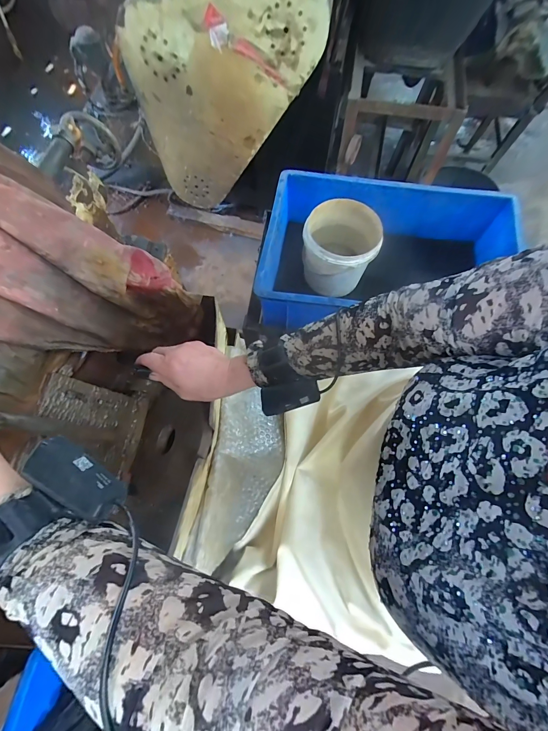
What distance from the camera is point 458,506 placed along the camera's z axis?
0.697 feet

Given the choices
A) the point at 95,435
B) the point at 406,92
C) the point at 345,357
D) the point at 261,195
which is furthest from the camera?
the point at 406,92

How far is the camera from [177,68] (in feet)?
3.17

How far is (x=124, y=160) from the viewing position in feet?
5.64

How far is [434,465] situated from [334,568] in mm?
335

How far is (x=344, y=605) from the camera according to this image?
0.44 metres

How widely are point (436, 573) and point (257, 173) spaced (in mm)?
1534

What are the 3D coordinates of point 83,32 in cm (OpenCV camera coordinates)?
(-80.9, -141.1, 133.4)

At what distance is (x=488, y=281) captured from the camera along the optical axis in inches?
9.97

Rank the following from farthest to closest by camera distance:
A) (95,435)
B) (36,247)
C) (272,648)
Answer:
(95,435) → (36,247) → (272,648)

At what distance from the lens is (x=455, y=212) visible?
2.405 ft

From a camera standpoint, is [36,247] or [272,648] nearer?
[272,648]

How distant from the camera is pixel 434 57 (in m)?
1.12

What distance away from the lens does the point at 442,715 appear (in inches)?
5.30

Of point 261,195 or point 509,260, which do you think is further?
point 261,195

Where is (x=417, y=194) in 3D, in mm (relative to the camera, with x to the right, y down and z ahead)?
(322, -384, 708)

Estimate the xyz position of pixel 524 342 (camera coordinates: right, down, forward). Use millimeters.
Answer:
(188, -17, 237)

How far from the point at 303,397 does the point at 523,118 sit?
1.98m

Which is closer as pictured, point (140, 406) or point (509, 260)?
point (509, 260)

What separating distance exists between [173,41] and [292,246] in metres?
0.69

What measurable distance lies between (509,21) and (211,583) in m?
1.99

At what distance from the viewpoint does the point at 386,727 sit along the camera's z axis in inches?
5.09

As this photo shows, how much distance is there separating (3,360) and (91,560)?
0.30m
